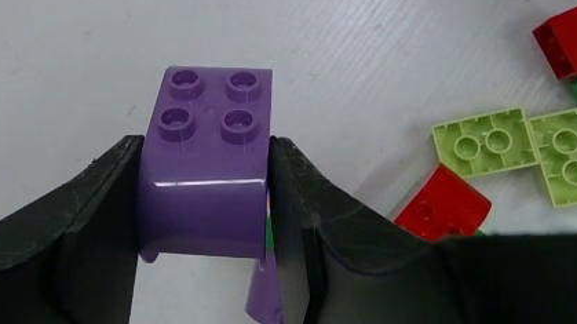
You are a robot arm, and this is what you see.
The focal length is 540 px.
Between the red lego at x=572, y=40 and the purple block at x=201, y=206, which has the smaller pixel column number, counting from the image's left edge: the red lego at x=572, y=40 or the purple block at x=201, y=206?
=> the purple block
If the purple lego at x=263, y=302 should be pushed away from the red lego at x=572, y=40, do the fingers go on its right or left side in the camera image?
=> right
